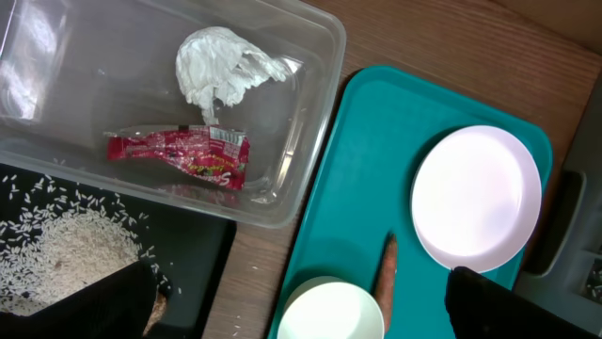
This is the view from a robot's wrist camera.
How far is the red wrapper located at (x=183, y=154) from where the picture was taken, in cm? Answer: 31.0 cm
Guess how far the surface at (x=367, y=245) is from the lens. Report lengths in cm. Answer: 38.0 cm
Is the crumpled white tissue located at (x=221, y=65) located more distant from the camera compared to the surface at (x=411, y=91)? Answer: no
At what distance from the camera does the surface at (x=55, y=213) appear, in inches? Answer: 12.3 in
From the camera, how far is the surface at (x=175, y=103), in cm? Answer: 32.7 cm
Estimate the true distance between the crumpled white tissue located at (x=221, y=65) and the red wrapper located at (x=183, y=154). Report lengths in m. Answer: 0.097 m
